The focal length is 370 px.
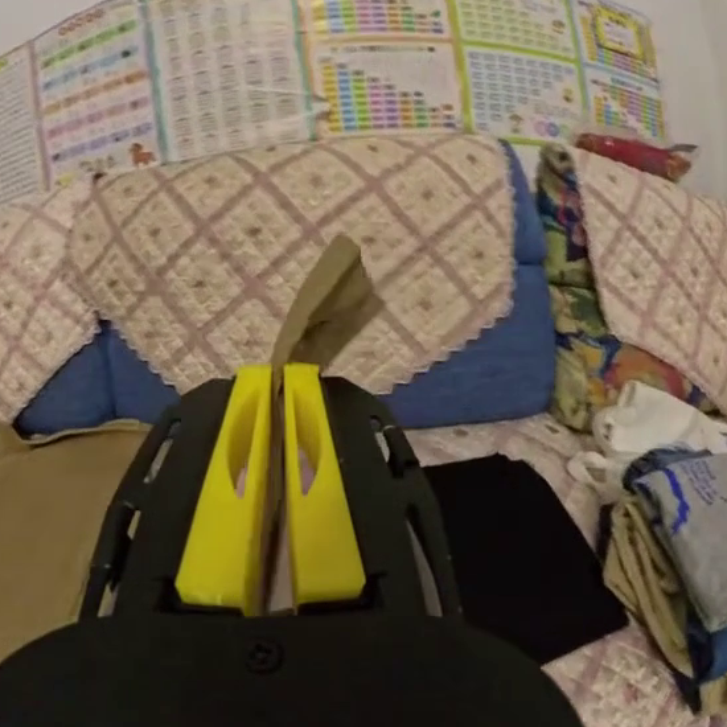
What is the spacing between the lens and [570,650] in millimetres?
495

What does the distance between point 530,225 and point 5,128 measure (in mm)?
2213

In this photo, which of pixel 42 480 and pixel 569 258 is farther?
pixel 569 258

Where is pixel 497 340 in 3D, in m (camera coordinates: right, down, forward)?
(0.365, -0.062, 0.987)

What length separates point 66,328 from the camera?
2.938 feet

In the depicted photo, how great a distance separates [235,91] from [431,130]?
0.762m

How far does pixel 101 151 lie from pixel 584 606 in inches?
82.42

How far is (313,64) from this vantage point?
1131 millimetres

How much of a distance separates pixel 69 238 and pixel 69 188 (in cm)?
19.6

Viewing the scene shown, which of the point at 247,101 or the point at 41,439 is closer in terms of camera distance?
the point at 41,439

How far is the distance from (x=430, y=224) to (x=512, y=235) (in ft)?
0.815

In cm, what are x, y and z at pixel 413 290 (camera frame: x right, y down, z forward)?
(12.9, -18.6, 94.3)

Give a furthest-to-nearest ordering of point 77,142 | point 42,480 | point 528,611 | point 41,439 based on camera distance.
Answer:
1. point 77,142
2. point 41,439
3. point 42,480
4. point 528,611

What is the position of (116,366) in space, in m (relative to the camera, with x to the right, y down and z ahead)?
(-0.732, 0.007, 0.945)

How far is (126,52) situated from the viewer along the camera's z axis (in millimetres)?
971

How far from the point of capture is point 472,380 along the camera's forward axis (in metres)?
0.981

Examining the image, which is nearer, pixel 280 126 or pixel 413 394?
pixel 413 394

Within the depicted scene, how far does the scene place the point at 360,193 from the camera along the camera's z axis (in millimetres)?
912

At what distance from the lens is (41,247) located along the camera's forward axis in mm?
850

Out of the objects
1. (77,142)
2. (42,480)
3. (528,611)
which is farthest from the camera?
(77,142)

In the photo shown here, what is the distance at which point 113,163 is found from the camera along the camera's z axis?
3.814ft

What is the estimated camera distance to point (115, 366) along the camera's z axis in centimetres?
94.9

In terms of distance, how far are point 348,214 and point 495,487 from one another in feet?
2.481
